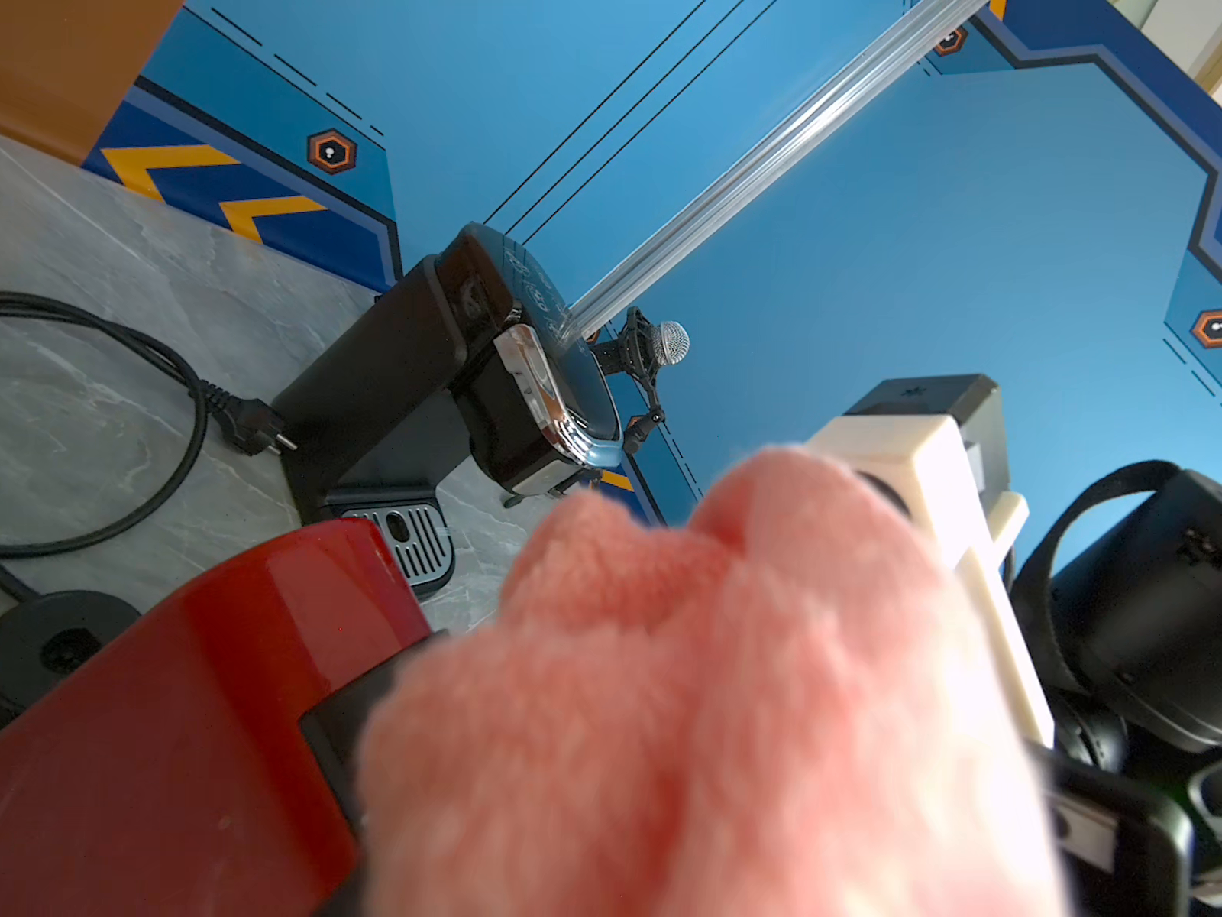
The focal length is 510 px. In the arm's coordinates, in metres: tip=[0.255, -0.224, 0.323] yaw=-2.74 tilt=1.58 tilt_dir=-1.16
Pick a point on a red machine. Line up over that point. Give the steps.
Red machine: at (227, 670)
Spot straight below the gripper: below the picture
Error right in the picture ≈ -0.045 m
Error up in the picture ≈ 0.065 m
Picture right, in the arm's axes = (cos(yaw), sin(yaw)) = (cos(-2.74), sin(-2.74)) = (-0.920, -0.391)
Picture up, in the arm's axes = (-sin(yaw), cos(yaw)) = (0.391, -0.920)
Move = error right * picture right + error up * picture up = -0.045 * (-0.920, -0.391) + 0.065 * (0.391, -0.920) = (0.067, -0.042) m
Goal = tip + move = (0.255, -0.224) + (0.067, -0.042) = (0.322, -0.266) m
Distance to move = sqrt(0.067^2 + (-0.042)^2) = 0.079 m
Lined up to begin with (within 0.02 m)? 0.079 >= 0.02, so no
